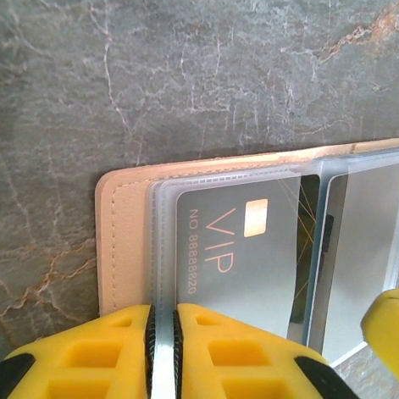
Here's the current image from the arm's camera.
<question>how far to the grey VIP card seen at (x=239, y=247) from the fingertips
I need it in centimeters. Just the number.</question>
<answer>3.1</answer>
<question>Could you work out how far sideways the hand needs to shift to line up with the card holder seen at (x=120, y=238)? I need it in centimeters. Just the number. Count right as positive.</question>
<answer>-1.1</answer>
